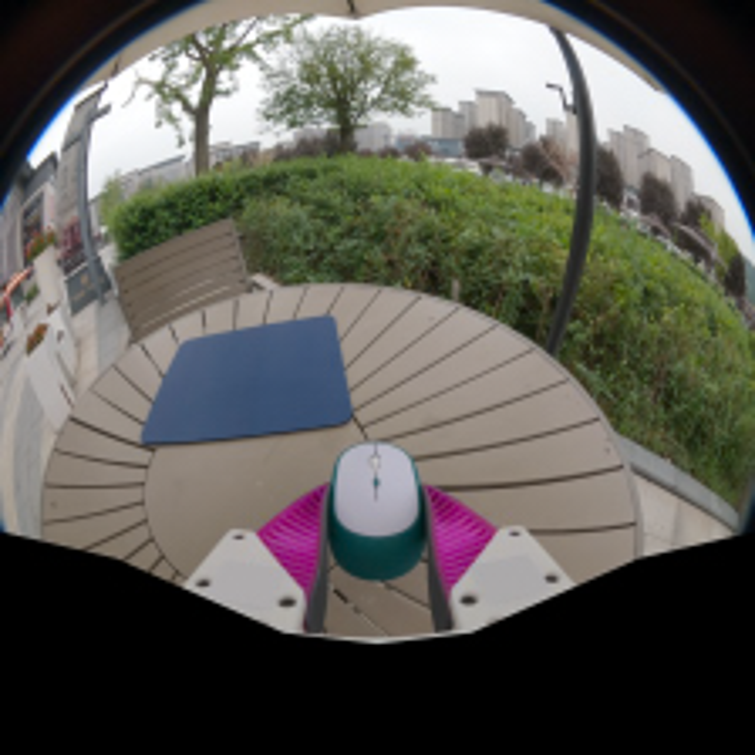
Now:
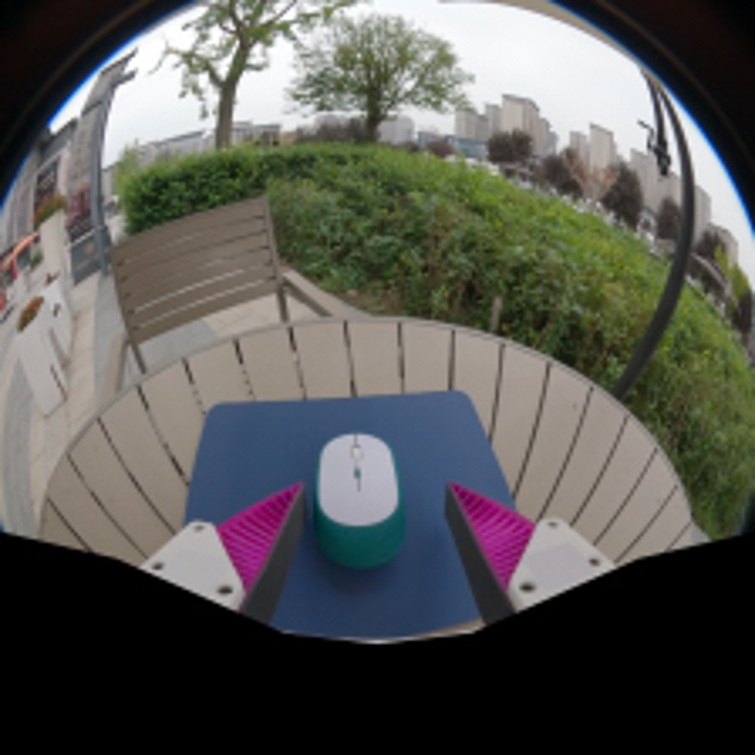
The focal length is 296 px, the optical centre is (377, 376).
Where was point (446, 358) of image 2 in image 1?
[333, 302]
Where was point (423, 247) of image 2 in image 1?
[386, 245]
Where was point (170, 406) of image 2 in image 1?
[160, 348]
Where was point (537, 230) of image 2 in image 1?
[492, 214]
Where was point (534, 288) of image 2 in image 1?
[487, 266]
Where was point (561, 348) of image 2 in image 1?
[519, 318]
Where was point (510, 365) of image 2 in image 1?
[383, 301]
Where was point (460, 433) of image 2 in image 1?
[323, 336]
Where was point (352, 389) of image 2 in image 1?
[264, 324]
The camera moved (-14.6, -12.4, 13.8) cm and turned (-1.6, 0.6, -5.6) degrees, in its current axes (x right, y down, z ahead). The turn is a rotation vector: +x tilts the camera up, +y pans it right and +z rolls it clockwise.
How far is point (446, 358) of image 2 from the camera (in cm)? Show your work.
In image 1: (333, 302)
Lens distortion: small
With the camera's turn undone = (333, 302) rotated by (1.6, -0.6, 5.6) degrees = (337, 289)
Disparity in x = 337 - 446 = -109 px
Pixels from centre = 337 - 377 = -40 px
Depth = (focal length * move right - pixels from centre * move ahead) / disparity = (296 * (-14.6) - (-40) * 13.8) / (-109) = (-4321.6 - (-552)) / (-109) = -3769.6 / (-109) = 34.6 cm
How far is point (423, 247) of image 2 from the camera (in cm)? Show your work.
In image 1: (386, 245)
Lens distortion: too large to triangulate
Depth ≈ 161.0 cm
